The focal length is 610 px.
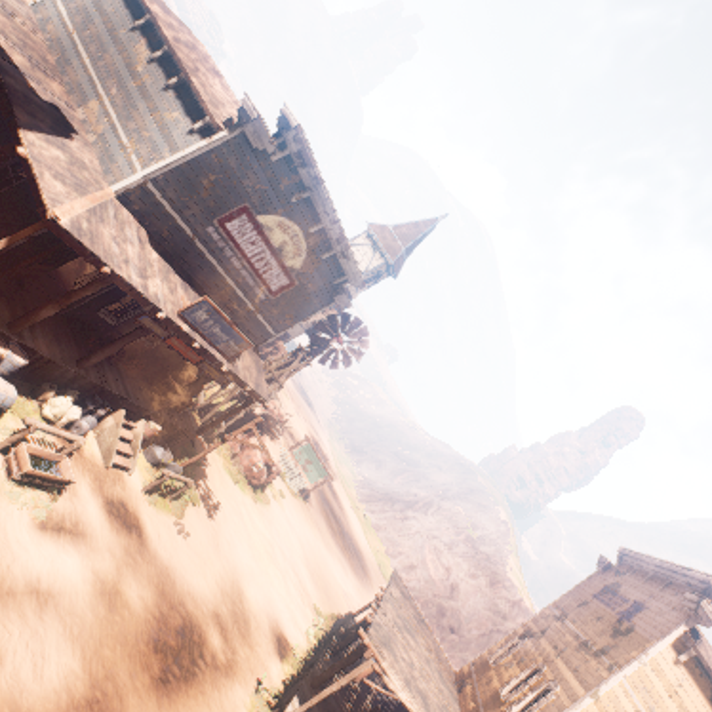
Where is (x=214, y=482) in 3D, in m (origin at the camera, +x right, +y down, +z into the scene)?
(-5.44, 4.82, 25.70)

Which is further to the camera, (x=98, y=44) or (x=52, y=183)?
(x=98, y=44)

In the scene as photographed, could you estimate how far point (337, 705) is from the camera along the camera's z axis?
21.8 metres

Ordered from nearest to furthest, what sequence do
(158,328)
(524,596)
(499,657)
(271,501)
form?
(158,328) < (499,657) < (271,501) < (524,596)

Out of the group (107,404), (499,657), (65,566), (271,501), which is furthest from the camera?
(271,501)

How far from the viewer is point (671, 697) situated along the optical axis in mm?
16413

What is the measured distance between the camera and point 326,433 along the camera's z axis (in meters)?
75.2

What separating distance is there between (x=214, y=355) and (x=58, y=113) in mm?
7325

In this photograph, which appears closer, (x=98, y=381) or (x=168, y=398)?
(x=98, y=381)

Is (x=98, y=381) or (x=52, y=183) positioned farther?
(x=98, y=381)

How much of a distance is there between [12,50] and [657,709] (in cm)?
2322

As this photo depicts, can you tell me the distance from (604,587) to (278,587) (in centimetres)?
1293

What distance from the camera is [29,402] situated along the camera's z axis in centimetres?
1579

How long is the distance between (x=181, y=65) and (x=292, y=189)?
4170 millimetres

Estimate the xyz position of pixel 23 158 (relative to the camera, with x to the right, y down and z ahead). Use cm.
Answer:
(-646, -396, 1255)

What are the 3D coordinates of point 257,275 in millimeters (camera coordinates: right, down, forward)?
(-3090, -2726, 20114)

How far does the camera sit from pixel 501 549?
67.7 metres

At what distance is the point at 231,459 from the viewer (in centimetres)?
2954

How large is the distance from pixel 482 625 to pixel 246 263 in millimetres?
50078

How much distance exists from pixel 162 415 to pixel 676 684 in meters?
16.9

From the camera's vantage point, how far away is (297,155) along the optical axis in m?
16.1

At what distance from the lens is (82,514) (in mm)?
15507

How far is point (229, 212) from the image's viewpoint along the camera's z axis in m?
17.1
